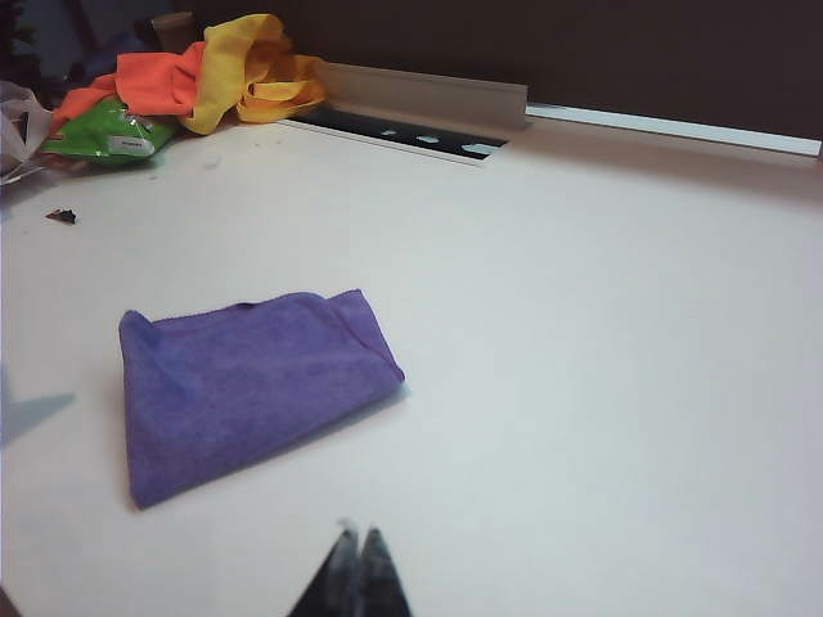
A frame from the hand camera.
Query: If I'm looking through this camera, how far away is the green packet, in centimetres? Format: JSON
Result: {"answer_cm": 75.8}
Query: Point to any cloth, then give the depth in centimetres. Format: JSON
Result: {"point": [246, 384], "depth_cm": 38.6}
